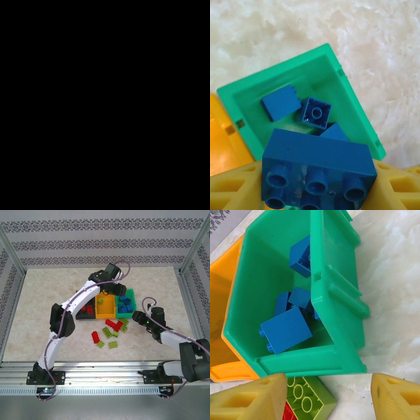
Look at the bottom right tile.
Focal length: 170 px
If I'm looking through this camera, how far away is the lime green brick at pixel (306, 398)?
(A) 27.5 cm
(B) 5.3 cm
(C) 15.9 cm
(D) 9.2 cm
(C)
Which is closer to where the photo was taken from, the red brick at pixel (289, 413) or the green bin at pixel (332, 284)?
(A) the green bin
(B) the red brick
(A)
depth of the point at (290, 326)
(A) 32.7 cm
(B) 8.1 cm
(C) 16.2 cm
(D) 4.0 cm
(C)
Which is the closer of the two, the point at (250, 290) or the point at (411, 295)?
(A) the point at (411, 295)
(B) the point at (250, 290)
(A)
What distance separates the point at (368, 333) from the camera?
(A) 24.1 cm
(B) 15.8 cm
(B)
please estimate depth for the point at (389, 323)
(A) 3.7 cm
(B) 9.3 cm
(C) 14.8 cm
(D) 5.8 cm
(C)
